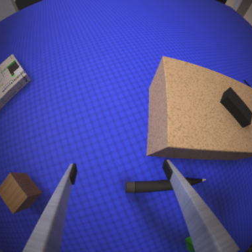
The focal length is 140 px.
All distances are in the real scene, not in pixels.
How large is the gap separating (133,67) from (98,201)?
23.9 centimetres

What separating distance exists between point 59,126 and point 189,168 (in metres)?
0.219

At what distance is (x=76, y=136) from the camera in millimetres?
197

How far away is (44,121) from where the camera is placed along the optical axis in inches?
7.82

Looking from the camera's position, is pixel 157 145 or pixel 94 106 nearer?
pixel 157 145

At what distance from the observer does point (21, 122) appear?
192mm

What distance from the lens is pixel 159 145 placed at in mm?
147

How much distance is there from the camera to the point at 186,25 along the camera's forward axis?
33.9 centimetres

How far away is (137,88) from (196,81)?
10.8 cm

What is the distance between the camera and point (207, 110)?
139mm

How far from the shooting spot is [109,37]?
0.898 ft

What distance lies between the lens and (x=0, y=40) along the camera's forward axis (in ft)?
0.866

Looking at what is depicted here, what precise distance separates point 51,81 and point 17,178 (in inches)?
7.19

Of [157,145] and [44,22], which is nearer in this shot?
[157,145]

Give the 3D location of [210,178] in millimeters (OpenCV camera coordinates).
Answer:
(149, 89, 197)

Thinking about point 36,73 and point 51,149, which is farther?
point 36,73

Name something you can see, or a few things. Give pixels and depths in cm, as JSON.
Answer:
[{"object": "marker", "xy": [154, 185], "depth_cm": 17.1}, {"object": "block", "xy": [18, 192], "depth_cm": 12.3}, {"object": "box", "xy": [200, 115], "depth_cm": 13.6}]

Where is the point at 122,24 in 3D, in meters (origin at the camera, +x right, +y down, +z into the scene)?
(-0.002, -0.270, 0.298)
